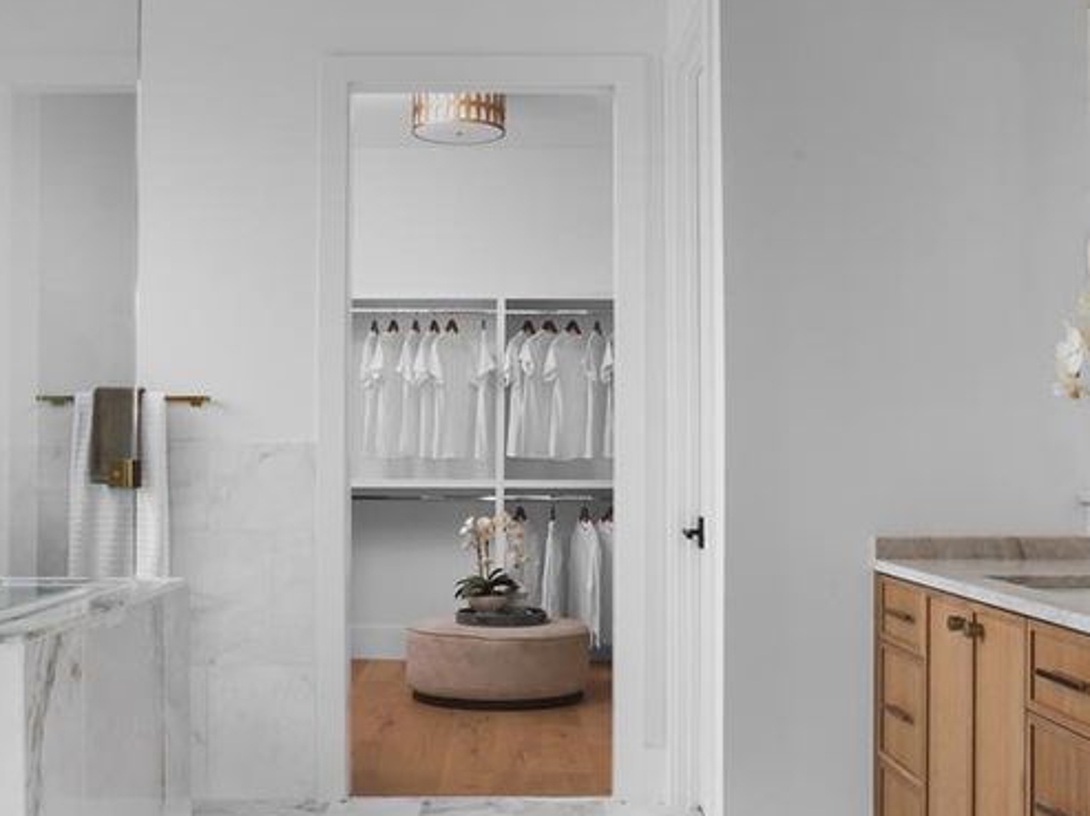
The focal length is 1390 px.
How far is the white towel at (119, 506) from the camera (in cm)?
225.8
